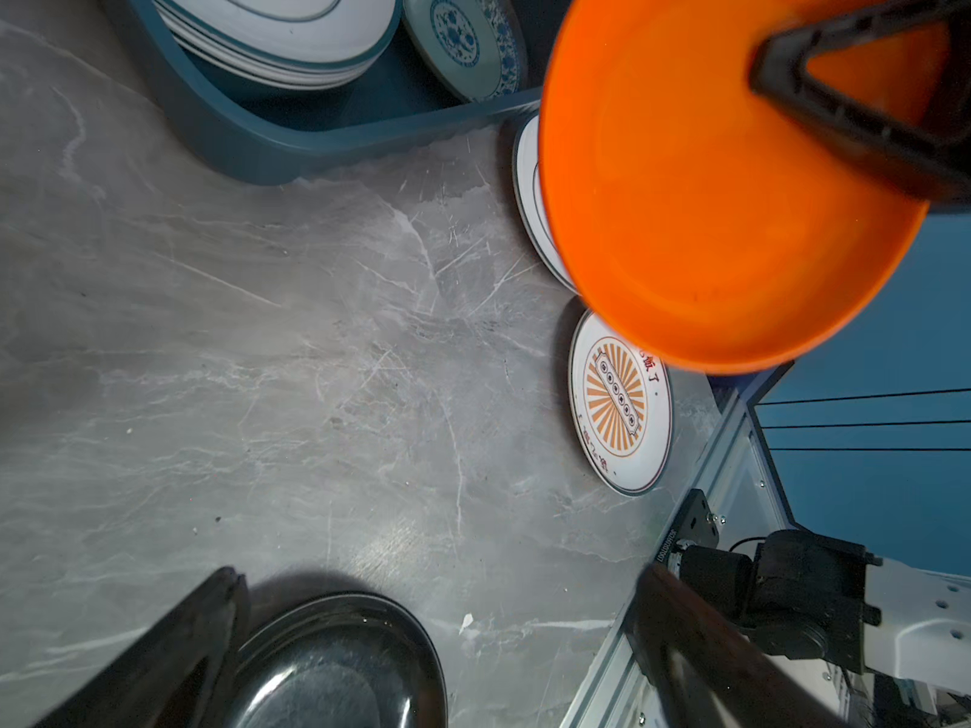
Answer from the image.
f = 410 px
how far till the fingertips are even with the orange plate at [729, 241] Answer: 104 millimetres
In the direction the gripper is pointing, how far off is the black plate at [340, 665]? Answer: 64 millimetres
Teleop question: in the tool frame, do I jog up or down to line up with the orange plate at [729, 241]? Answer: up
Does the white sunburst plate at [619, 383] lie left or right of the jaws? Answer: right
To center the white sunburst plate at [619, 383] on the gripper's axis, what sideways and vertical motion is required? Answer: 189 millimetres right and 123 millimetres down
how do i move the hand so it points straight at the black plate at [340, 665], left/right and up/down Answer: 52 millimetres left and 146 millimetres down
